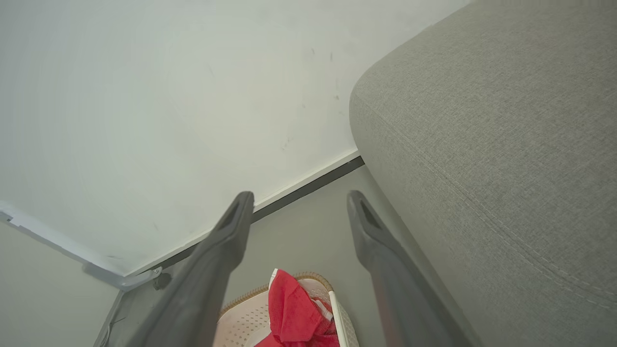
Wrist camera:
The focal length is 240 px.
Operator: Tell me the distance from the camera to the point at (x=266, y=297). Tell me briefly.
Robot: 50.2cm, roughly.
Operator: From the camera's point of view, which is nearer: the clothing at (x=294, y=315) or the basket at (x=244, y=321)? Tell me briefly.
Robot: Should be the clothing.
Operator: Checking: how far is the point at (x=499, y=43) from my camera right now? Tell me briefly.
Robot: Depth: 27.3cm.
Operator: Is the point at (x=387, y=83) at less than 70cm from the camera?
Robot: yep
